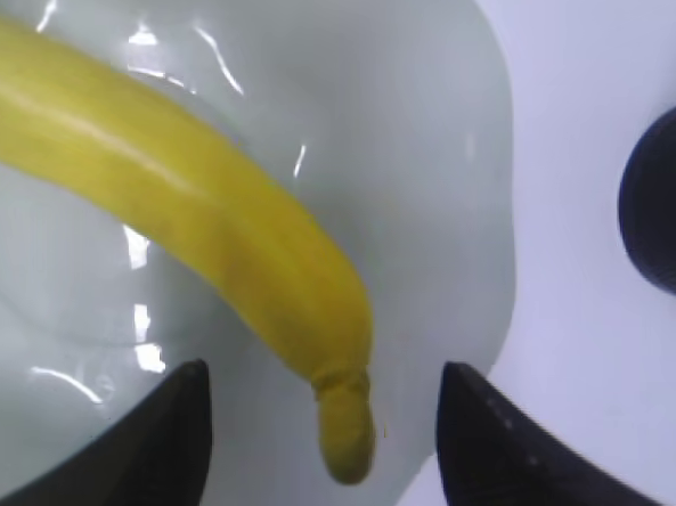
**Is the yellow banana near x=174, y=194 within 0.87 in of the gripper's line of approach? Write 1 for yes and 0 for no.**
0

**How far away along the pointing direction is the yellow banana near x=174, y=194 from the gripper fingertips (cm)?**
4.1 cm from the fingertips.

